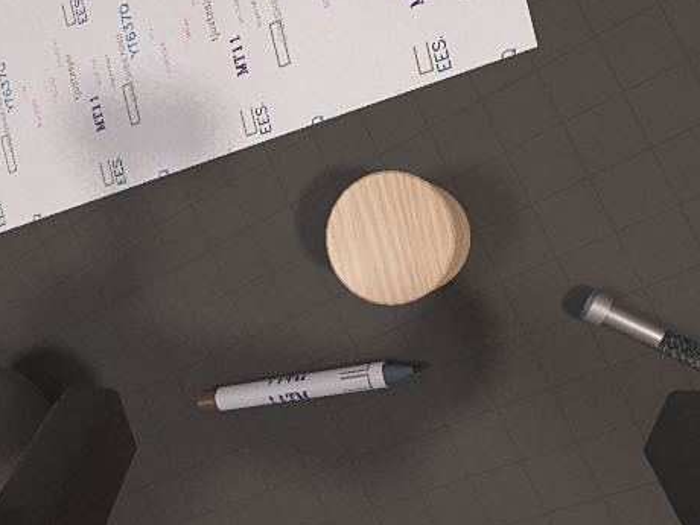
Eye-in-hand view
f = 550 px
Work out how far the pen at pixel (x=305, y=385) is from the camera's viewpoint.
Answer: 223 millimeters.
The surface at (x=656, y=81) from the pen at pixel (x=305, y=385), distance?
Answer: 170 millimeters.
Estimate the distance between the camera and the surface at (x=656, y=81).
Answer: 186 millimeters.
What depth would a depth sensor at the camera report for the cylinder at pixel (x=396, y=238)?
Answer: 174 millimeters.
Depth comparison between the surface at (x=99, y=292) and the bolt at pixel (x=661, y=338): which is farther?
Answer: The surface at (x=99, y=292).
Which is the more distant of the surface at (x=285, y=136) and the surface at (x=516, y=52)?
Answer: The surface at (x=285, y=136).
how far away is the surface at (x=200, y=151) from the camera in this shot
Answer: 245 millimeters.
